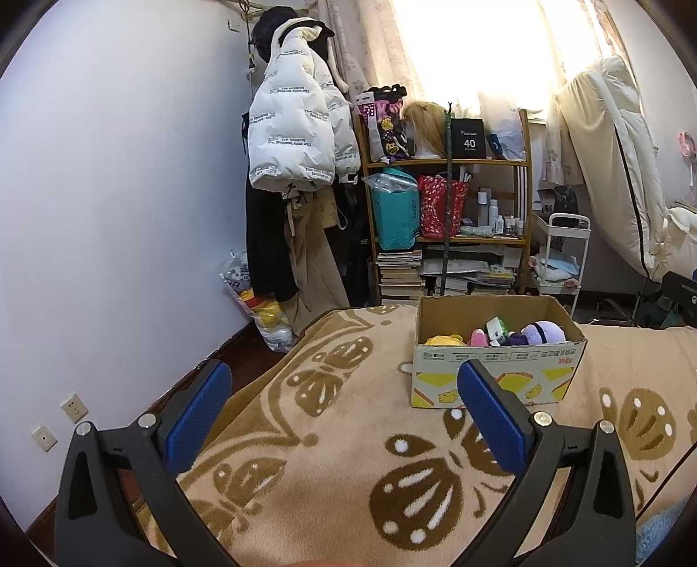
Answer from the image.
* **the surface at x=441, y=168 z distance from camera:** 38.1 inches.
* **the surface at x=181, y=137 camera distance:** 33.1 inches.
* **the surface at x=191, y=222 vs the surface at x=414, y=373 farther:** The surface at x=191, y=222.
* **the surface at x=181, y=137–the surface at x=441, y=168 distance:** 42.7 inches.
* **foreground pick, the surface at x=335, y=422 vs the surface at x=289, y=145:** The surface at x=335, y=422.
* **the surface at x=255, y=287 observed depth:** 42.5 inches.
